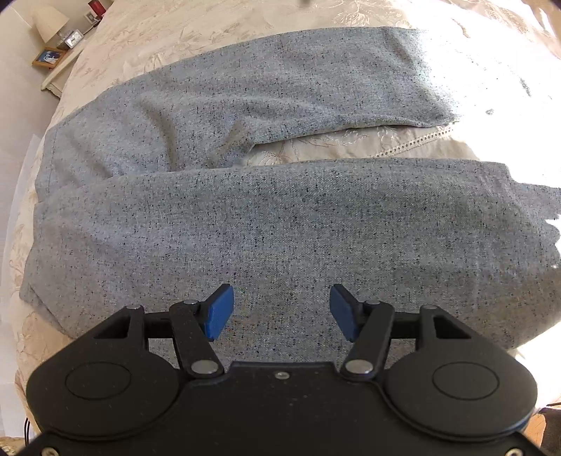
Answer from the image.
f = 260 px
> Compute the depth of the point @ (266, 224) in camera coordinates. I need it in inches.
8.2in
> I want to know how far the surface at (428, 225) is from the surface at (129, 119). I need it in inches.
14.9in
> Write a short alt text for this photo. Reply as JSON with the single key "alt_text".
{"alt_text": "A large grey cloth item spread over a pale, wrinkled sheet, with a black gripper in the foreground."}
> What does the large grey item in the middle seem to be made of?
Soft fabric
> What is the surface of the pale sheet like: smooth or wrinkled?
Wrinkled
